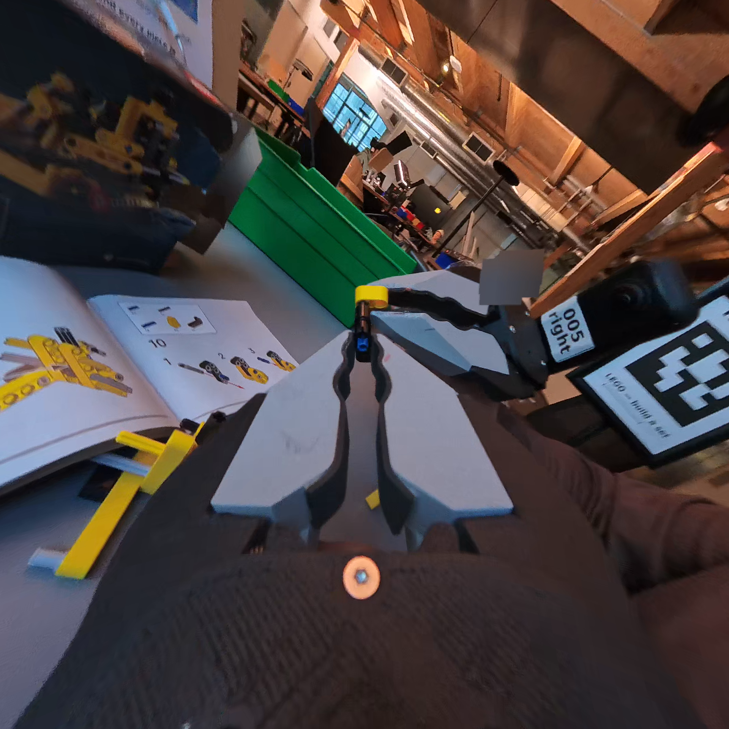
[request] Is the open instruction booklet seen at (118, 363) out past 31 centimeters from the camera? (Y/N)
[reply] N
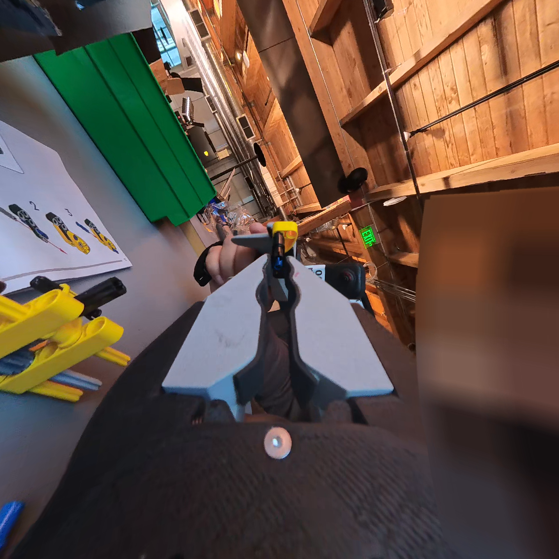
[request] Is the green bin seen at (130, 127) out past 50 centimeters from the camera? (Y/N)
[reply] N
